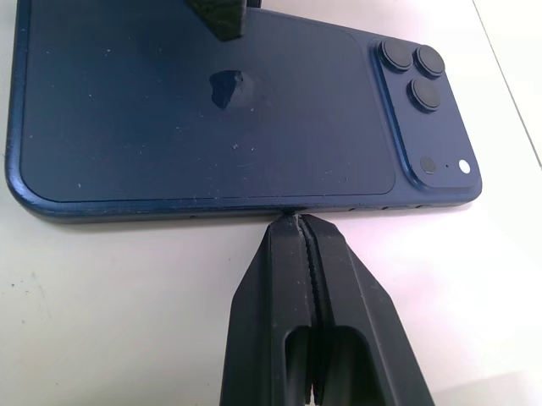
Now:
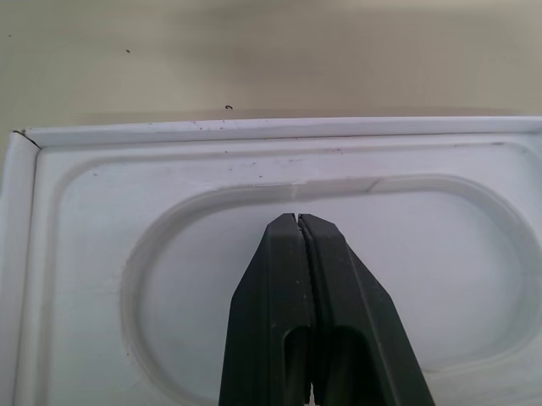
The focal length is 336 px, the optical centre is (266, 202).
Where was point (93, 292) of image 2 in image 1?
out of view
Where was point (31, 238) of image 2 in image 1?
out of view
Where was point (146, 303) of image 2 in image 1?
out of view
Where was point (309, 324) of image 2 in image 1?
on the gripper
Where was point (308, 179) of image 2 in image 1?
out of view
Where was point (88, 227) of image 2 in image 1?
out of view
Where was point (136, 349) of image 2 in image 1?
out of view
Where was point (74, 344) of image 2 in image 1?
out of view
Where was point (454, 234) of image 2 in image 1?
out of view
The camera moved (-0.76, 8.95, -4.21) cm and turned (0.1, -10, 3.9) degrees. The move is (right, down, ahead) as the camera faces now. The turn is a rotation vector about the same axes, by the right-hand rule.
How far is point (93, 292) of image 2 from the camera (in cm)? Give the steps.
In image 1: out of view, so can't triangulate
Depth ≈ 8.8 cm
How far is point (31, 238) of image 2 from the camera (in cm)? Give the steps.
In image 1: out of view, so can't triangulate
Depth ≈ 9.1 cm
